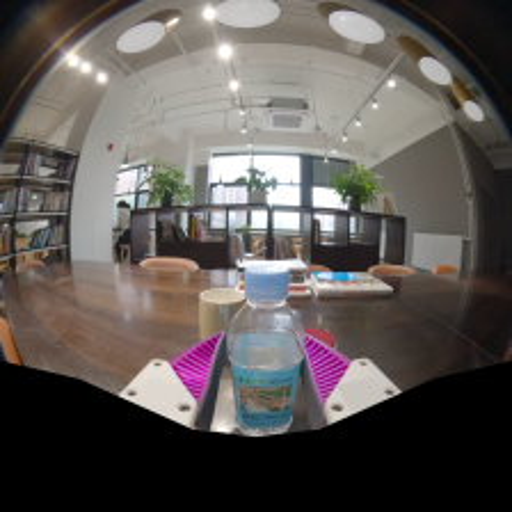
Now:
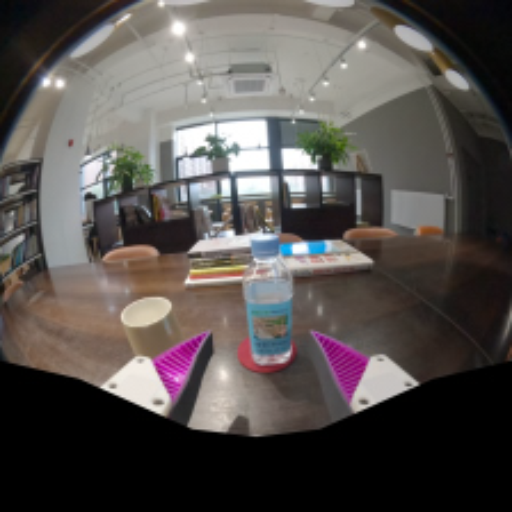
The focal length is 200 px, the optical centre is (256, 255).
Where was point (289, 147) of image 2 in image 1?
[320, 186]
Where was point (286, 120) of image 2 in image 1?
[319, 158]
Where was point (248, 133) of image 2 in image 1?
[282, 168]
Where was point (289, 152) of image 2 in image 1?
[320, 190]
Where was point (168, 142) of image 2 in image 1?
[203, 167]
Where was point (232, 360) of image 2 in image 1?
hidden
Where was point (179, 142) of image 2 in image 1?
[214, 169]
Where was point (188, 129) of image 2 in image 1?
[225, 157]
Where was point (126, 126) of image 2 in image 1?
[165, 144]
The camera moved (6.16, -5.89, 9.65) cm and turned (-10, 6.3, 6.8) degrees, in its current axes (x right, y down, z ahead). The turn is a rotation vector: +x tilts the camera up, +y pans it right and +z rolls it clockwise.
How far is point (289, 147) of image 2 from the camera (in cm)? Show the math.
In image 1: (320, 186)
Lens distortion: too large to triangulate
Estimated depth ≈ 563.7 cm
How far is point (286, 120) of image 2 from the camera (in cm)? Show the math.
In image 1: (319, 158)
Lens distortion: too large to triangulate
Estimated depth ≈ 537.9 cm
